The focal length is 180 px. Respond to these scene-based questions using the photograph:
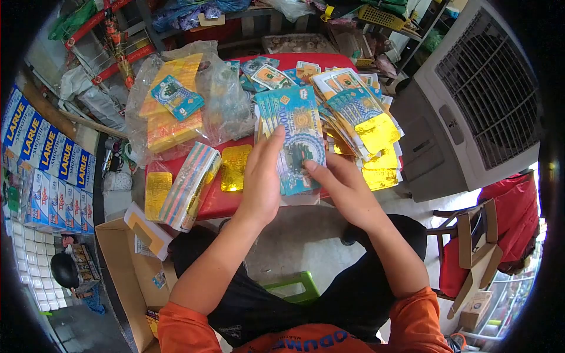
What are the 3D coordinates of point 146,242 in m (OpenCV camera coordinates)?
(-0.450, 0.227, 0.481)

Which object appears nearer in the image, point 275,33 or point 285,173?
point 285,173

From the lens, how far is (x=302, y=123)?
0.775ft

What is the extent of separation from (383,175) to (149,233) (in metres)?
0.706

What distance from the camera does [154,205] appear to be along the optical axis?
1.006 feet

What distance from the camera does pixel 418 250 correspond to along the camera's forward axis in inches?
13.17

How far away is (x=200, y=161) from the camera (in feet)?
0.946

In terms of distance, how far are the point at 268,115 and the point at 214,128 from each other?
15.1cm

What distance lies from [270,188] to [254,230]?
0.201 ft

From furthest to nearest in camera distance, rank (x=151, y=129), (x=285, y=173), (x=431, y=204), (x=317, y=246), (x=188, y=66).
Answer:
(x=431, y=204) → (x=317, y=246) → (x=188, y=66) → (x=151, y=129) → (x=285, y=173)

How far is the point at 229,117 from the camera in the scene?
0.348 m

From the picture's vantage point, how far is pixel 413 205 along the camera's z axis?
84.9 cm

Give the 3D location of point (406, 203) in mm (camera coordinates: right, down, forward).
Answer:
(751, 153, 844)

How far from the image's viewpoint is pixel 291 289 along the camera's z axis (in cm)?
71.6

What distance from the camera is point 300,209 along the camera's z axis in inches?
31.11

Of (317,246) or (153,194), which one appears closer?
(153,194)

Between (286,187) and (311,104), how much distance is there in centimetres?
12.0

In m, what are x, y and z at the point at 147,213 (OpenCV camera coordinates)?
(-0.268, 0.075, 0.303)

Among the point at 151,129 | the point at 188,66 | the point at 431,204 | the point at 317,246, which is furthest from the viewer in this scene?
the point at 431,204

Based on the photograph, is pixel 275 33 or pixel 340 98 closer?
pixel 340 98

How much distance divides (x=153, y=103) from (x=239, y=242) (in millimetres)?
356

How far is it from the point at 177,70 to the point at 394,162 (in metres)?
0.566

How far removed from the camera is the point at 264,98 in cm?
22.8
